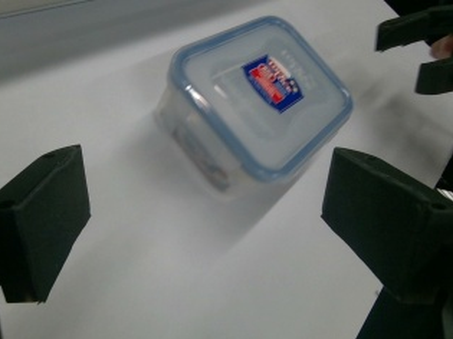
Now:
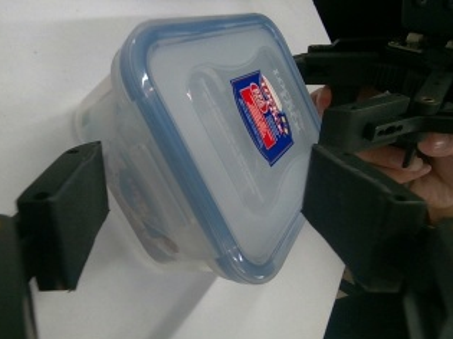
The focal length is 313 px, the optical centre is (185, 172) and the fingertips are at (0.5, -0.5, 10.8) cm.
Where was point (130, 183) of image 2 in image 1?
[191, 140]
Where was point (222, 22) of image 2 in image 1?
[233, 32]
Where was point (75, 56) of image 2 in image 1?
[150, 80]
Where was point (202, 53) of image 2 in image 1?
[219, 55]
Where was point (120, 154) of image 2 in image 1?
[181, 124]
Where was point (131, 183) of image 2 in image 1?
[191, 140]
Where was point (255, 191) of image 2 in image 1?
[267, 130]
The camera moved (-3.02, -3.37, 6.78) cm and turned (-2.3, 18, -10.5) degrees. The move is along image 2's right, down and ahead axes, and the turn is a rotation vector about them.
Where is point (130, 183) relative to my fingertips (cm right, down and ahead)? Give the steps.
In image 1: (191, 140)
Lens distortion: small
Corrected for the turn = (191, 140) rotated by (2.3, -18, 10.5) degrees = (98, 118)
Parallax in y = 118 - 183 = -65 px
Pixels from centre = 118 - 172 = -54 px
Depth = (focal length · move down - pixels from centre · move ahead) / parallax = (313 · (-3.37) - (-54) · 6.78) / (-65) = (-1054.81 - (-366.12)) / (-65) = -688.69 / (-65) = 10.6 cm
Right of the camera = (x - centre x) · depth / focal length = (130 - 185) · 10.6 / 313 = -1.9 cm
Down from the camera = (y - centre y) · depth / focal length = (183 - 172) · 10.6 / 313 = 0.4 cm
Offset = (right, down, depth) - fingertips = (-1.9, 0.4, 10.6) - (0.5, -0.5, 10.8) = (-2.4, 0.9, -0.2) cm
Between the fingers? maybe
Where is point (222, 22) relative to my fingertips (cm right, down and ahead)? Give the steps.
In image 1: (233, 32)
Lens distortion: small
Corrected for the turn = (233, 32) rotated by (2.3, -18, 10.5) degrees = (161, 21)
Parallax in x = 161 - 222 = -61 px
Pixels from centre = 161 - 185 = -24 px
Depth = (focal length · move right - pixels from centre · move ahead) / parallax = (313 · (-3.02) - (-24) · 6.78) / (-61) = (-945.26 - (-162.72)) / (-61) = -782.54 / (-61) = 12.8 cm
Right of the camera = (x - centre x) · depth / focal length = (222 - 185) · 12.8 / 313 = 1.5 cm
Down from the camera = (y - centre y) · depth / focal length = (22 - 172) · 12.8 / 313 = -6.1 cm
Offset = (right, down, depth) - fingertips = (1.5, -6.1, 12.8) - (0.5, -0.5, 10.8) = (1.0, -5.6, 2.0) cm
Between the fingers? no
